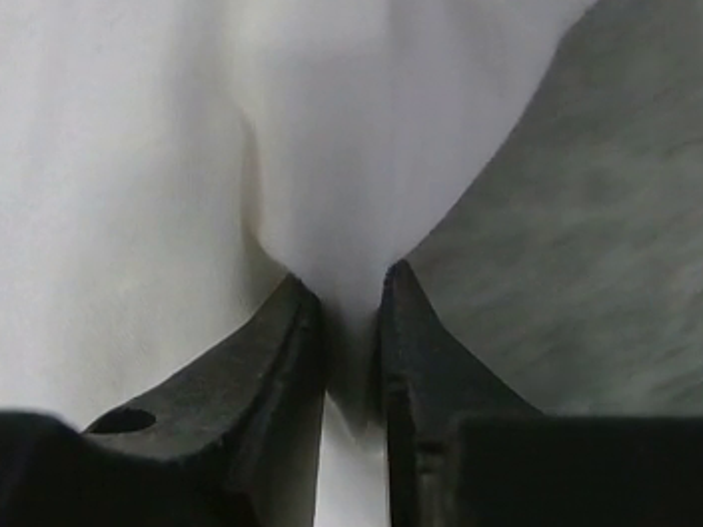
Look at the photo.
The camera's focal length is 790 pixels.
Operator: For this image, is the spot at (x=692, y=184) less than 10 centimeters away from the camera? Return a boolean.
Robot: False
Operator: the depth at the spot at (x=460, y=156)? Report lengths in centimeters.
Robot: 17.2 centimeters
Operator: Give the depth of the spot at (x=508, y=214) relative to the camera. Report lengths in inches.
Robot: 8.0 inches
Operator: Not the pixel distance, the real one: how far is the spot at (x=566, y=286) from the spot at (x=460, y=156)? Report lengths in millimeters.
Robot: 62 millimeters
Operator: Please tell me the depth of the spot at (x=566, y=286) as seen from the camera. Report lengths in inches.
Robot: 8.4 inches
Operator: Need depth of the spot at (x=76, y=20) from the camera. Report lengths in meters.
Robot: 0.159 meters
